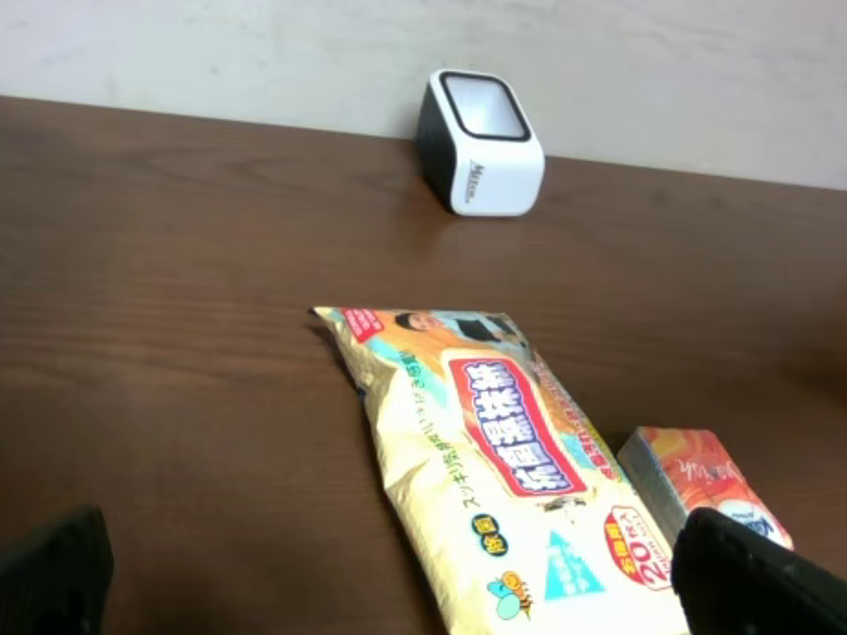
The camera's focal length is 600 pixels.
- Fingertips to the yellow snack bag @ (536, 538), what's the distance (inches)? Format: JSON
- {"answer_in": 6.5}
